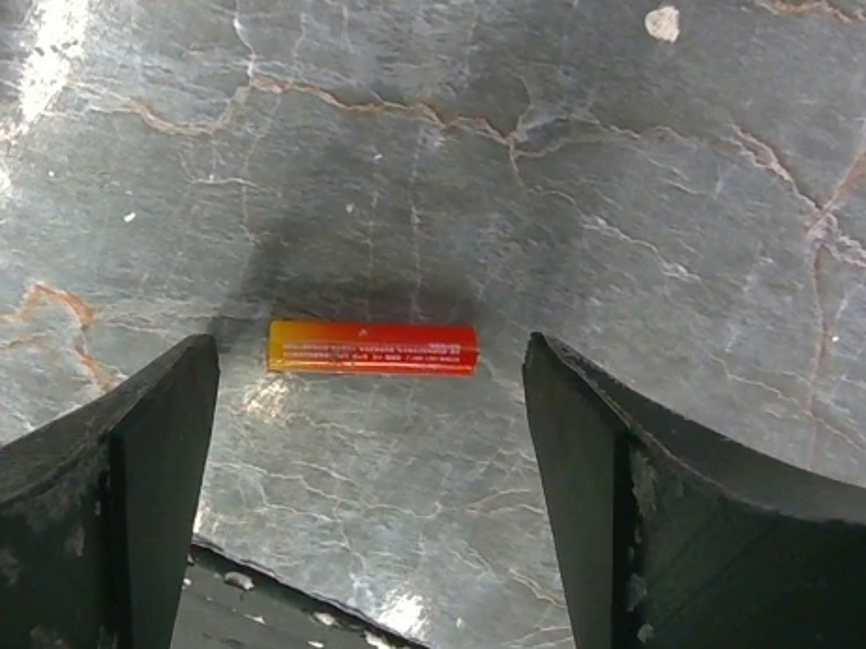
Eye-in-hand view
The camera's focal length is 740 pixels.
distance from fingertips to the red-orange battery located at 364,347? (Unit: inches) About 0.1in
